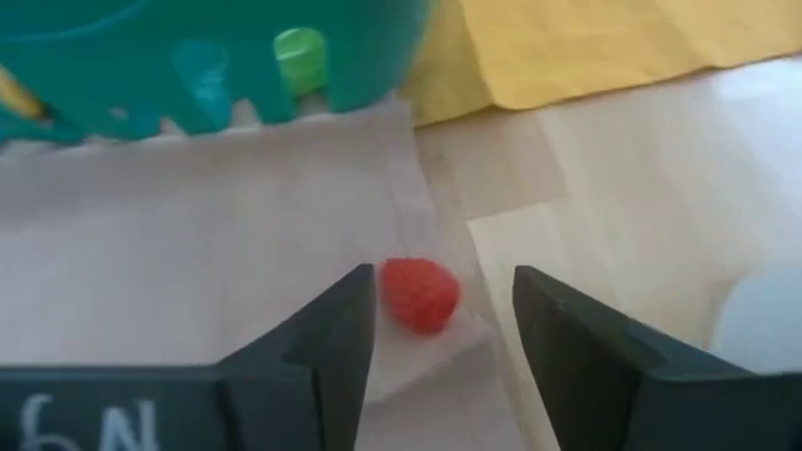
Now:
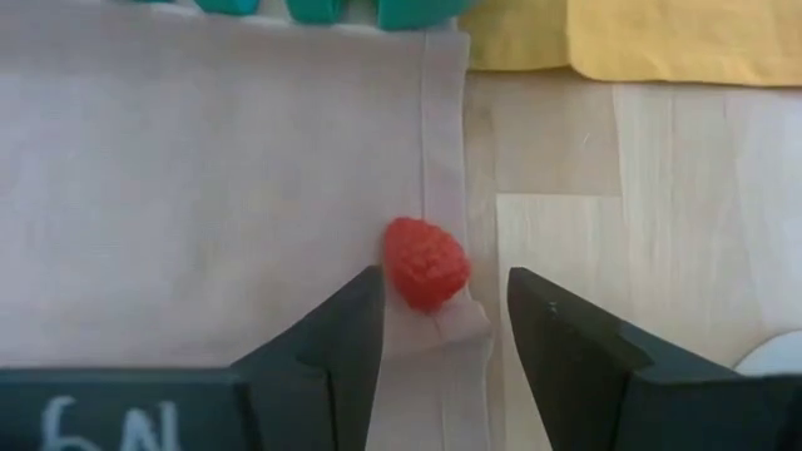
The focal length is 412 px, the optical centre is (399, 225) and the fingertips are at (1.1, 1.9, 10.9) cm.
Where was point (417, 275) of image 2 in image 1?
[414, 303]
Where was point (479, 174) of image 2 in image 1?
[448, 209]
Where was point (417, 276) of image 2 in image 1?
[415, 303]
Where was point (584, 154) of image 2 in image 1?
[529, 170]
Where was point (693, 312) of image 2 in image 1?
[665, 286]
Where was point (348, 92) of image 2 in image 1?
[320, 170]
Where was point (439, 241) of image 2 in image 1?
[427, 269]
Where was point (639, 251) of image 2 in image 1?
[600, 239]
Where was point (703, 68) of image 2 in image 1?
[602, 79]
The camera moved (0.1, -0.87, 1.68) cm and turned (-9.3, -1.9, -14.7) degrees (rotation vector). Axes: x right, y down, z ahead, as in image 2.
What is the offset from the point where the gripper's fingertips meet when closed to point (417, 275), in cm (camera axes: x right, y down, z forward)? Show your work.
Match in image 1: (414, 303)
Lens distortion: small
Corrected for the turn = (414, 303) rotated by (9.3, 1.9, 14.7) degrees = (416, 239)
Shift in y = 239 - 275 = -36 px
Pixels from centre = 239 - 225 = 14 px
Depth = (focal length × move down - pixels from centre × move ahead) / shift = (412 × (-0.87) - 14 × 1.68) / (-36) = (-358.44 - 23.52) / (-36) = -381.96 / (-36) = 10.6 cm
Right of the camera = (x - centre x) × depth / focal length = (417 - 399) × 10.6 / 412 = 0.5 cm
Down from the camera = (y - centre y) × depth / focal length = (275 - 225) × 10.6 / 412 = 1.3 cm
From the fingertips = (right, down, depth) - fingertips = (0.5, 1.3, 10.6) - (1.1, 1.9, 10.9) = (-0.6, -0.6, -0.3) cm
Would closing now pinch that exact spot? yes
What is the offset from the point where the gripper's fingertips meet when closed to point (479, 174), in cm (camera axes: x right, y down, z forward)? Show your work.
Match in image 1: (448, 209)
Lens distortion: small
Corrected for the turn = (448, 209) rotated by (9.3, 1.9, 14.7) degrees = (474, 157)
Shift in y = 157 - 174 = -17 px
Pixels from centre = 157 - 225 = -68 px
Depth = (focal length × move down - pixels from centre × move ahead) / shift = (412 × (-0.87) - (-68) × 1.68) / (-17) = (-358.44 - (-114.24)) / (-17) = -244.2 / (-17) = 14.4 cm
Right of the camera = (x - centre x) × depth / focal length = (479 - 399) × 14.4 / 412 = 2.8 cm
Down from the camera = (y - centre y) × depth / focal length = (174 - 225) × 14.4 / 412 = -1.8 cm
From the fingertips = (right, down, depth) - fingertips = (2.8, -1.8, 14.4) - (1.1, 1.9, 10.9) = (1.7, -3.7, 3.5) cm
Would closing now pinch that exact spot? no
